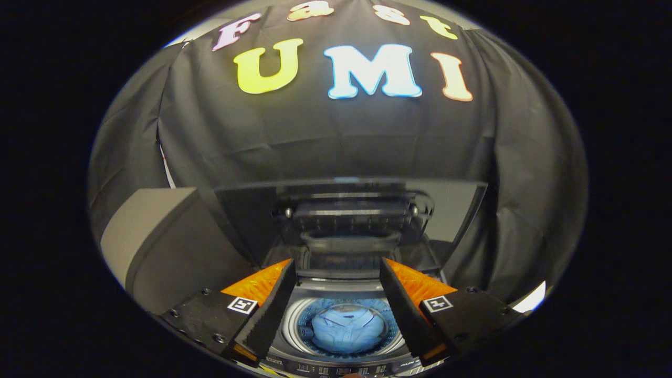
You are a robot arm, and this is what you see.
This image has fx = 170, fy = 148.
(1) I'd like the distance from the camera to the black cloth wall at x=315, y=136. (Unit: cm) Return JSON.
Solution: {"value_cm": 63.2}
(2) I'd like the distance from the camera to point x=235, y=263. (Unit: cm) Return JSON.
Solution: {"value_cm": 28.5}
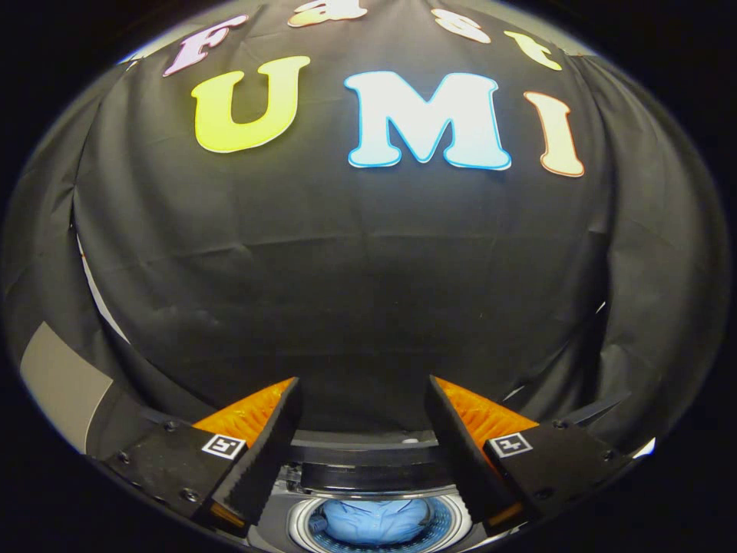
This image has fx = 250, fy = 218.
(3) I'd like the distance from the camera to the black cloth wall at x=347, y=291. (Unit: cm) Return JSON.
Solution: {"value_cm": 60.7}
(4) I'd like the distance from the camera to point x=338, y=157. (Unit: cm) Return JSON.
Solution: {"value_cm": 48.6}
